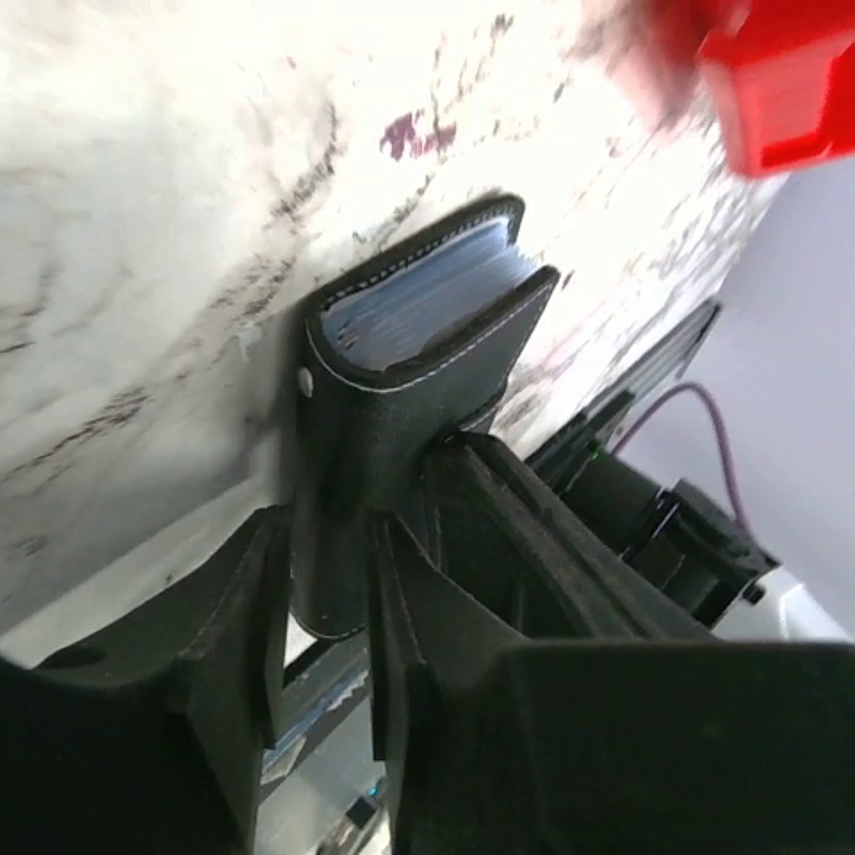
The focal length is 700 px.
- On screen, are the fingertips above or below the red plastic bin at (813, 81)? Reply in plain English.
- In the picture, the fingertips are below the red plastic bin at (813, 81).
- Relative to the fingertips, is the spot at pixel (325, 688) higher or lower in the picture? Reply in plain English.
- In the picture, the spot at pixel (325, 688) appears lower than the fingertips.
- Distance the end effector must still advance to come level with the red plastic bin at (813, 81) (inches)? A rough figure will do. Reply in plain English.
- I'd say 4 inches.
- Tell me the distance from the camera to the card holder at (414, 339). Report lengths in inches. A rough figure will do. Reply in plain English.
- Approximately 6 inches.
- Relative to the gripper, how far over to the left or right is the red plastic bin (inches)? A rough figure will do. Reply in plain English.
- I'd say 5 inches to the right.
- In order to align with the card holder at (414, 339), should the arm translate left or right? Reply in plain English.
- Easy: right.
